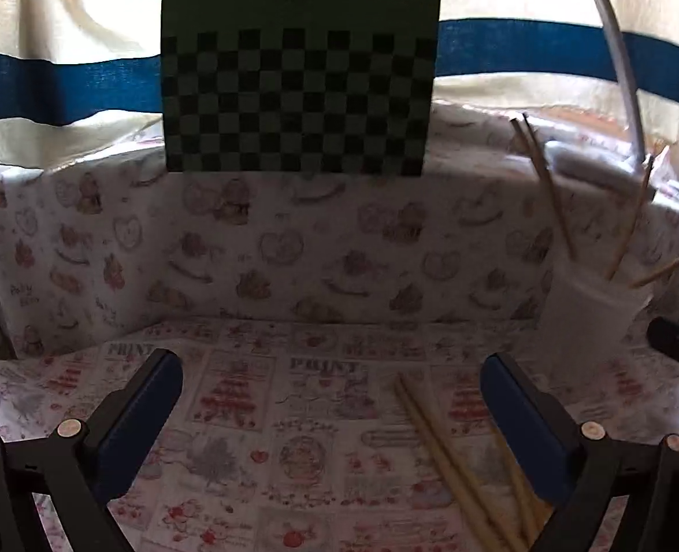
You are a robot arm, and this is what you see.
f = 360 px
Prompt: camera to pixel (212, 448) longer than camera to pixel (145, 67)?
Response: No.

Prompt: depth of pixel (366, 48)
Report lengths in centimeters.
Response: 17cm.

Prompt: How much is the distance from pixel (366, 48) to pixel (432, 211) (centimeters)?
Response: 13cm.

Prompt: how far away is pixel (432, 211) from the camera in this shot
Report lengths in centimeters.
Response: 26cm.

